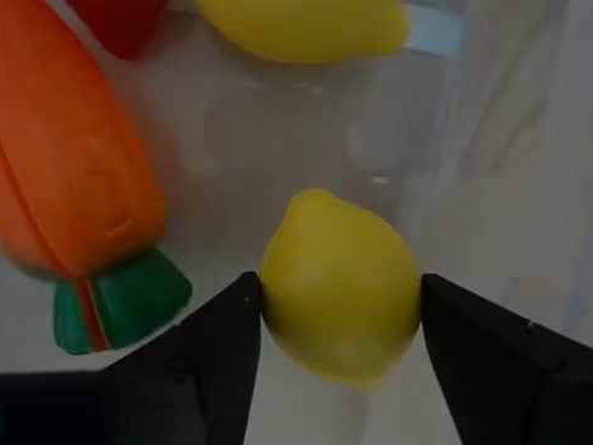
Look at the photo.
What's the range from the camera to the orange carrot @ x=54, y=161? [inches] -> 3.4 in
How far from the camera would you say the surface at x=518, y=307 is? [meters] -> 0.146 m
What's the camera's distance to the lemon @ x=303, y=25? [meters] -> 0.086 m
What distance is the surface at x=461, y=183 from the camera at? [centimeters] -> 13.4 cm
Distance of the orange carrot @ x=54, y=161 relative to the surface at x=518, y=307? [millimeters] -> 154 mm
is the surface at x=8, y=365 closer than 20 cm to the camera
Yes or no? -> yes
